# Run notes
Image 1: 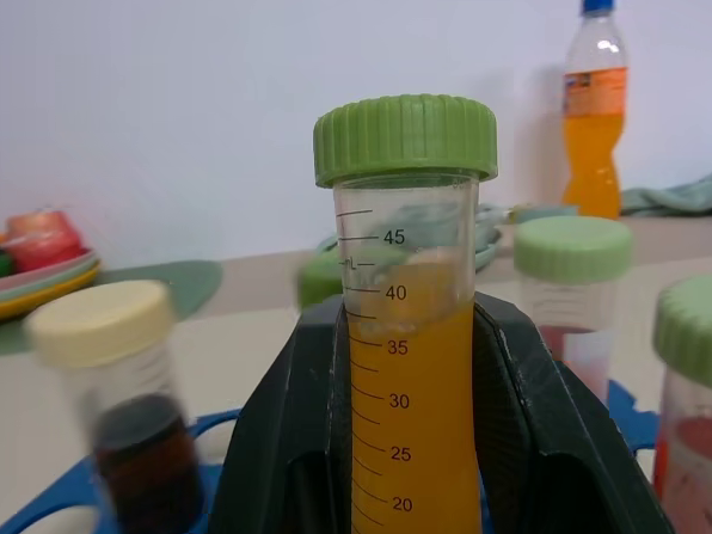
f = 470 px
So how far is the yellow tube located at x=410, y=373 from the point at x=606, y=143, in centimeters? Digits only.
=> 50.3
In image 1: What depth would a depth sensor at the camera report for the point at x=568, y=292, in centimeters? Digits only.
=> 14.2
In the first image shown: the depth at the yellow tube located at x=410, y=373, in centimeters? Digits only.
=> 8.3
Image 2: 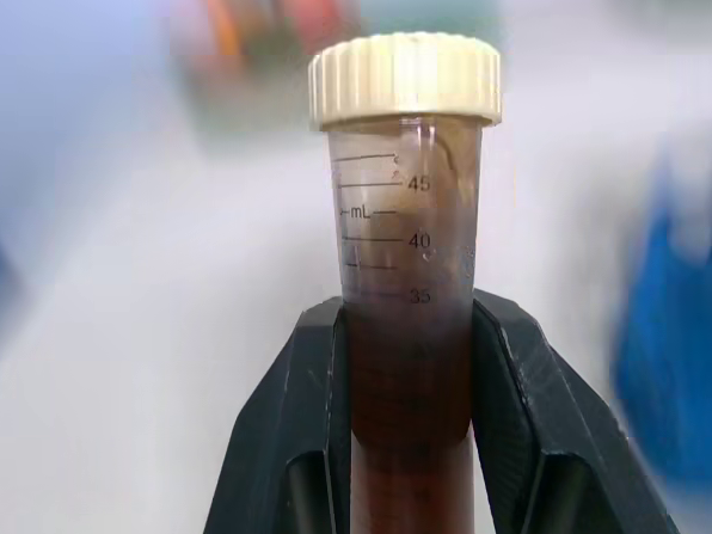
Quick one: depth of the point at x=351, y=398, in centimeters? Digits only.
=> 8.8
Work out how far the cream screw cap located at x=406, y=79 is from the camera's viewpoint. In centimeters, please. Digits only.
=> 6.9
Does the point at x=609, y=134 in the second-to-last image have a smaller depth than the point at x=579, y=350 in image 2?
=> no
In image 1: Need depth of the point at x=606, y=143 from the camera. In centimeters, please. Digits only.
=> 49.1
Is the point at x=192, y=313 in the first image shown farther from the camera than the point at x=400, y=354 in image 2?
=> yes
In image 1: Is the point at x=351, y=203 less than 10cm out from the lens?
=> yes
